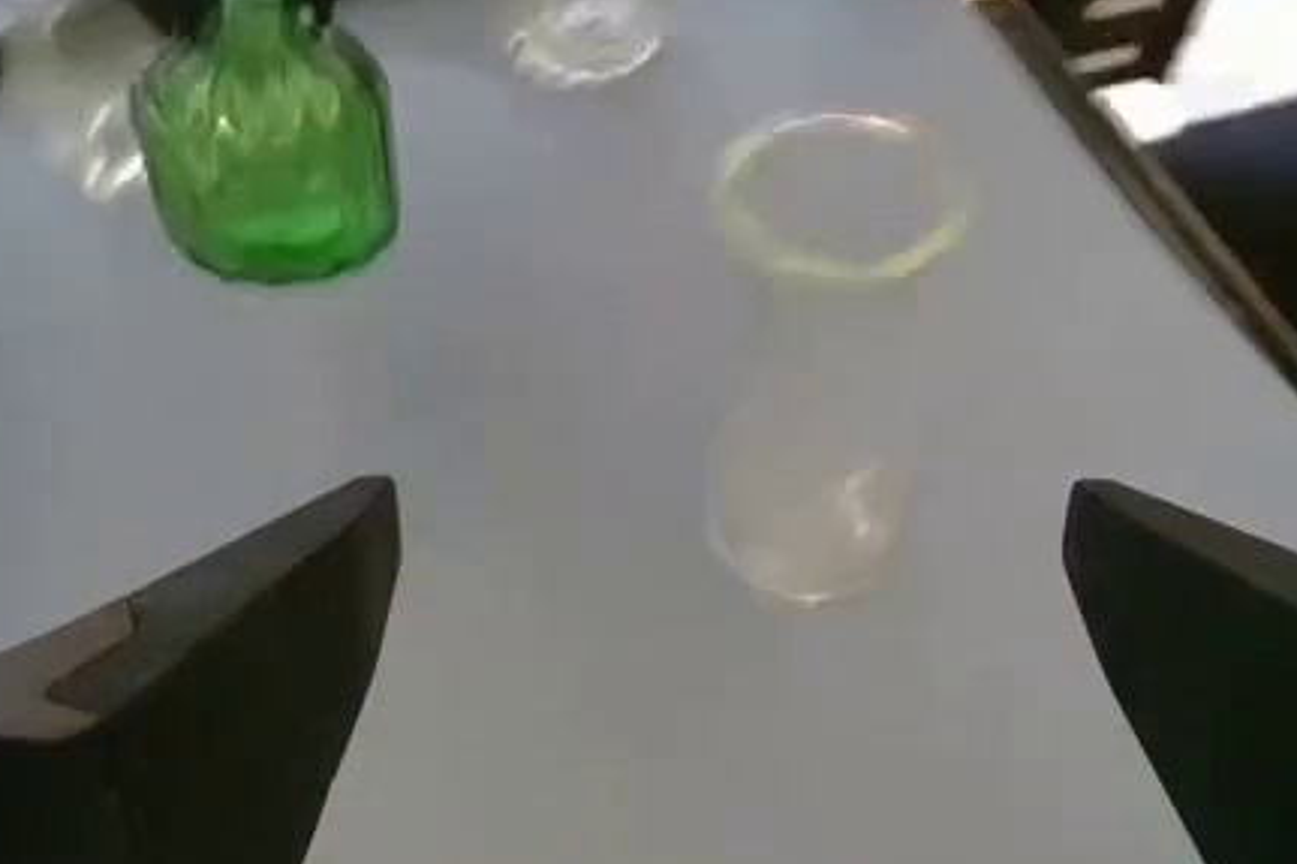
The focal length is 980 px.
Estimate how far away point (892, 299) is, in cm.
34.2
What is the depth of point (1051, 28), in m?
0.589
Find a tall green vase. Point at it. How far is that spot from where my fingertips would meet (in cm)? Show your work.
Where the fingertips would meet: at (728, 518), depth ≈ 11.0 cm
Tall green vase: at (263, 97), depth ≈ 23.8 cm
Forward = object depth − fingertip depth = 23.8 − 11.0 = 12.8 cm
Right of the fingertips ≈ -10.2 cm
Down from the fingertips ≈ -8.0 cm
Straight-line distance = √(forward² + right² + down²) = √(12.8² + (-10.2)² + (-8.0)²) = 18.2 cm
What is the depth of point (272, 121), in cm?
24.0
